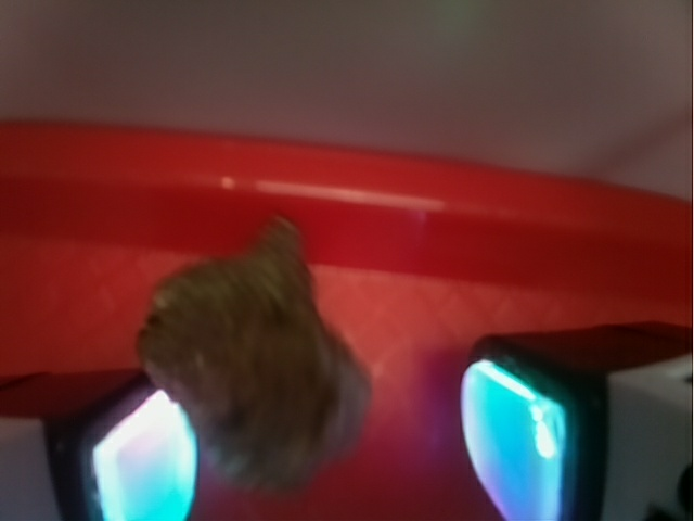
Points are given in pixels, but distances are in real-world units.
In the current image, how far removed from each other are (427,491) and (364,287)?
41 mm

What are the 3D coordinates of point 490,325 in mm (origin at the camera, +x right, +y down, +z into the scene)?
(34, 13, 75)

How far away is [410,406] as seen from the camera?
0.228ft

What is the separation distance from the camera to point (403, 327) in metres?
0.073

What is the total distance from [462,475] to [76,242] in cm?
9.0

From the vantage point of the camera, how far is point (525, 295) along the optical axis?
0.077 metres

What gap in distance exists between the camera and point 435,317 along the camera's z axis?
0.244 feet

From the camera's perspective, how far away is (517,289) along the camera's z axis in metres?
0.077

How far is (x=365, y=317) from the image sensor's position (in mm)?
73

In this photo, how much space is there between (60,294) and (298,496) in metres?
0.060

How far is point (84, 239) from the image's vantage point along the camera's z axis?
70 mm

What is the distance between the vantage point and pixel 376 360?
2.78 inches

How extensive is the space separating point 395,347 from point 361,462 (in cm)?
2.3

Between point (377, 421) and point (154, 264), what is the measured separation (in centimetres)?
5.4

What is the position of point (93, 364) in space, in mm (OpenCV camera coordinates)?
(-45, 19, 65)

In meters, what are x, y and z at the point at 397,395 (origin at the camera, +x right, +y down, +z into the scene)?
(0.013, 0.025, 0.070)

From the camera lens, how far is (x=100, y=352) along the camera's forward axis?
2.58 inches

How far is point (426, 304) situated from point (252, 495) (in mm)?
49
